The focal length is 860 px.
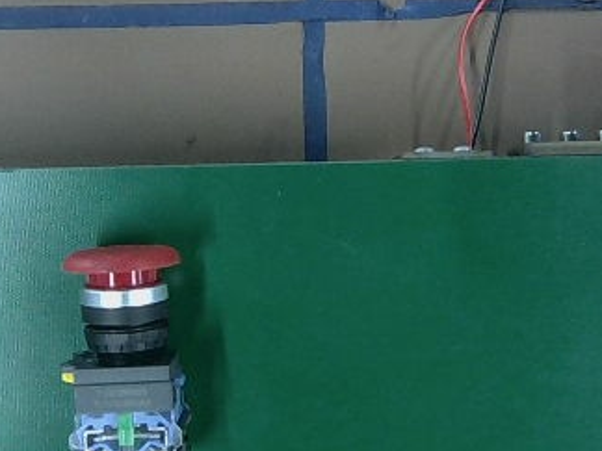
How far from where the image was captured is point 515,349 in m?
0.318

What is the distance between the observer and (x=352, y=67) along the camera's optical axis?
0.388 metres

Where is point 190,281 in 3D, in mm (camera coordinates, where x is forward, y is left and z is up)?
(315, 40, -20)

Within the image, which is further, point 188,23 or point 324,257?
point 188,23

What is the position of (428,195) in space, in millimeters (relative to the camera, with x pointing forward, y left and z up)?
(316, -47, 11)

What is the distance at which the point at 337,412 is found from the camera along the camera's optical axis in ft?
1.036

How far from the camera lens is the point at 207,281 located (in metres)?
0.315

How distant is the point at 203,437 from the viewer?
12.37 inches

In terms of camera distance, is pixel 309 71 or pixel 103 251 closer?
pixel 103 251

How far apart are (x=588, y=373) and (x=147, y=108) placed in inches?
8.49

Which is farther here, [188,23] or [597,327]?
[188,23]

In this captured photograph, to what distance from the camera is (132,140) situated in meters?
0.385

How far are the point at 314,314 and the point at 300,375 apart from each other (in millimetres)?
23

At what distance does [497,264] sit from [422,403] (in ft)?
0.192

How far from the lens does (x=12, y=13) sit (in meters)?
0.385

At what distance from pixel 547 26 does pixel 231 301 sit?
19.6cm

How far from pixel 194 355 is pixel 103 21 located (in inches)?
6.36

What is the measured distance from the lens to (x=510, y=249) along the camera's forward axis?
31.8 centimetres

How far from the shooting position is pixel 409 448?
1.037 feet

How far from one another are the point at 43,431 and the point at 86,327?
0.043 m

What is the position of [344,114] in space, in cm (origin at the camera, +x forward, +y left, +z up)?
(38.8, -2.0, 5.0)
